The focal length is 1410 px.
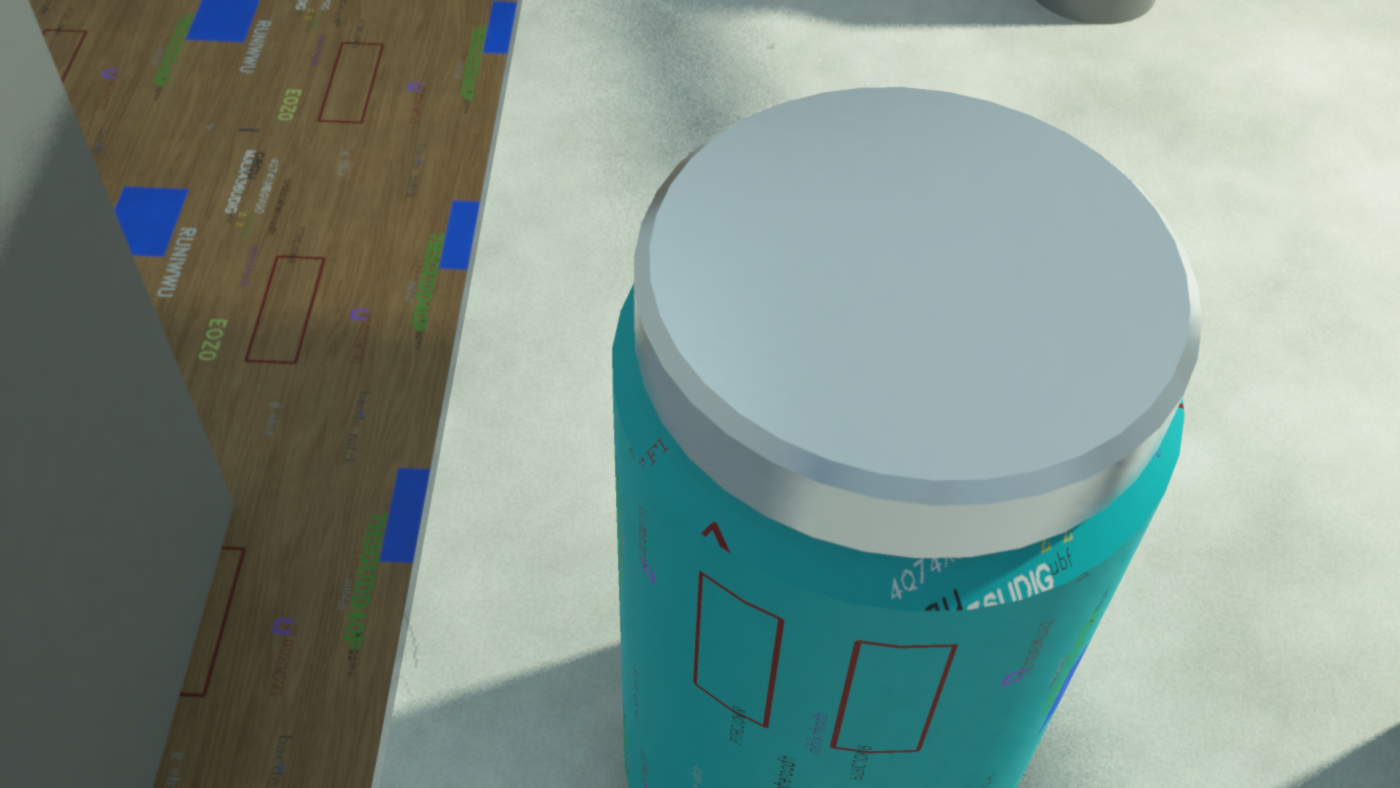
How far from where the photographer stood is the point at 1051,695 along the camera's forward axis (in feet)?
0.686

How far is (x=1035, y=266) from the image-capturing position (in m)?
0.177

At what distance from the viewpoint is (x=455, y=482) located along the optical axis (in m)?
0.334

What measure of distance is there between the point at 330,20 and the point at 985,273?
149.7cm

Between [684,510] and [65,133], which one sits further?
[65,133]

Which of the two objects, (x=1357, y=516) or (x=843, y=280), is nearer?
(x=843, y=280)

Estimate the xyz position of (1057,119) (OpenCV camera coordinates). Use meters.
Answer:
(0.107, -0.082, 0.423)

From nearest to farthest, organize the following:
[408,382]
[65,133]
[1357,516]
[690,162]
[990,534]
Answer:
[990,534], [690,162], [1357,516], [65,133], [408,382]

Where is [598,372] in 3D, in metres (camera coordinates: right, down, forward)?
(-0.026, -0.005, 0.357)

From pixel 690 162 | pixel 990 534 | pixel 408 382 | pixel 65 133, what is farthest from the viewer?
pixel 408 382

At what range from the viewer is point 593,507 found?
33.1 cm

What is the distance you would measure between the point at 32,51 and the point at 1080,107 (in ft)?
1.986

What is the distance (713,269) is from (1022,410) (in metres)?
0.042

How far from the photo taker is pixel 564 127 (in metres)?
0.414

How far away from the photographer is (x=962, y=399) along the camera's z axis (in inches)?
6.44

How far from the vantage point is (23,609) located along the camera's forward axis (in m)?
0.794

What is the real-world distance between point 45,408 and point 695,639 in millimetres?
721

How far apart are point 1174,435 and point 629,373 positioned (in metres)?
0.072

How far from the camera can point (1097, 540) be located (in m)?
0.173

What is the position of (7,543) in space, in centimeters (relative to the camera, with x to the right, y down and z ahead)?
(-38.0, 8.2, 77.2)

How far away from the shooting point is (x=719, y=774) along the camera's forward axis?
0.222 metres
